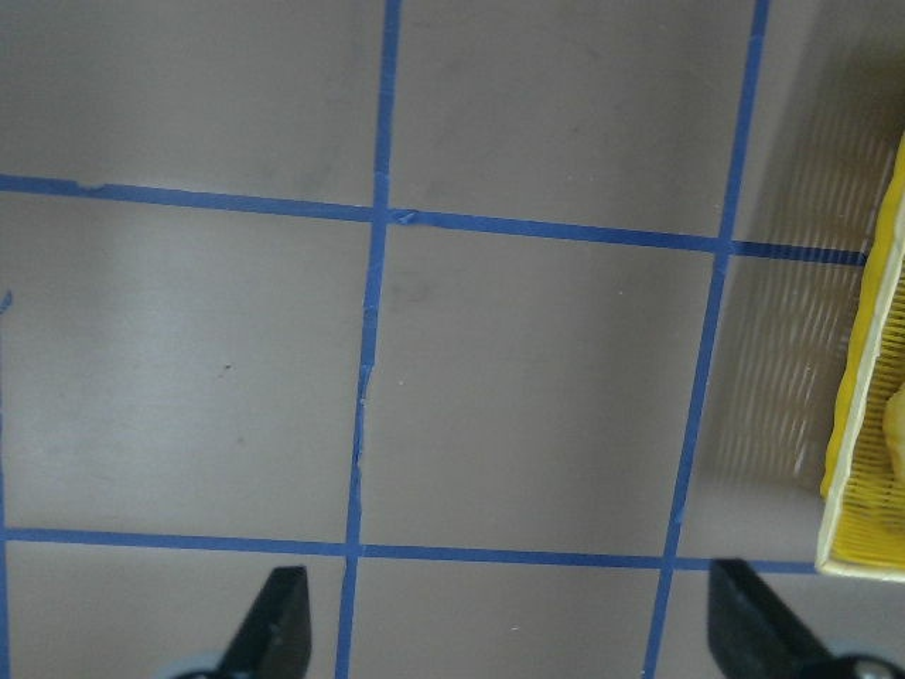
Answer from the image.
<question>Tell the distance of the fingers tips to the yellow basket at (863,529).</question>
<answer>415 mm</answer>
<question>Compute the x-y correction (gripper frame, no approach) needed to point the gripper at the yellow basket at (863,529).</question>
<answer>right by 276 mm; down by 104 mm</answer>
